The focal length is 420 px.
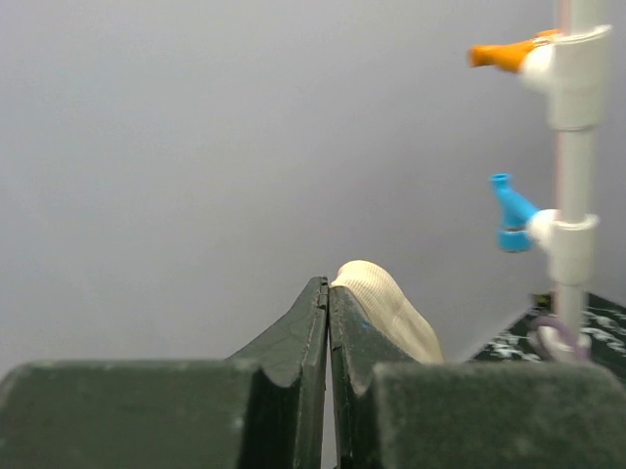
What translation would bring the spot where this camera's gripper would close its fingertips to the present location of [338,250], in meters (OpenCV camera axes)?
(0.032, 0.004, 0.447)

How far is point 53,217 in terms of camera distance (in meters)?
0.415

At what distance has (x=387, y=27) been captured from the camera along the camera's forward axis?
0.527 meters

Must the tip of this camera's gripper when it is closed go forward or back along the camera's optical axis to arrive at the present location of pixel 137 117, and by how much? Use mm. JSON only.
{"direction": "forward", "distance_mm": 276}

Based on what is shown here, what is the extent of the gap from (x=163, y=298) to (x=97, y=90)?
22.8 cm

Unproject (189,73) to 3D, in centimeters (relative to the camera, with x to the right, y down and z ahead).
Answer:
(-12.5, -16.3, 43.5)

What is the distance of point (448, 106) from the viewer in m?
0.613

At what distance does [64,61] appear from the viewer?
0.384 metres

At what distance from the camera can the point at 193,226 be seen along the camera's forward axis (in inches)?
19.03

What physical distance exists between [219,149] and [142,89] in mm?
96

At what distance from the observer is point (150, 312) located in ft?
1.603

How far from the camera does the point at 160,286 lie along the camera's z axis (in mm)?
486

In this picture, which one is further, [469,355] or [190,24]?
[469,355]

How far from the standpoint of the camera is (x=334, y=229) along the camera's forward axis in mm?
582

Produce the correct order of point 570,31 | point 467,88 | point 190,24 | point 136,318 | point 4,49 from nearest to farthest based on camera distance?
1. point 570,31
2. point 4,49
3. point 190,24
4. point 136,318
5. point 467,88

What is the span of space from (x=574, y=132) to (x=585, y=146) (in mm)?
15

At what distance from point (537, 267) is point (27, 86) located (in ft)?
2.958

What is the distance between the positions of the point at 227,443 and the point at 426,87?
24.35 inches

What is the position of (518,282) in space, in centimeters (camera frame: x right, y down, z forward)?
(42.9, 10.1, 85.5)

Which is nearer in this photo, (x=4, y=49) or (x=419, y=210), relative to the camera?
(x=4, y=49)

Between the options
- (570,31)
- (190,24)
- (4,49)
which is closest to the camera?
(570,31)

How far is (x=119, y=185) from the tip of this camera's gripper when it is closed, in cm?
35.5

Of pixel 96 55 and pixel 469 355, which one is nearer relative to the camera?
pixel 96 55

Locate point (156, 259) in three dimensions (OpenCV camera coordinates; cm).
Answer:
(-17.2, 2.8, 47.4)

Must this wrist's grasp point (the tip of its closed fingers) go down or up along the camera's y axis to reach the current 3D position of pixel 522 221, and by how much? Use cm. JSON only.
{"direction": "up", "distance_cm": 3.3}

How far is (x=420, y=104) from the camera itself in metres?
0.587

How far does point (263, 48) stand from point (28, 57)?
216 millimetres
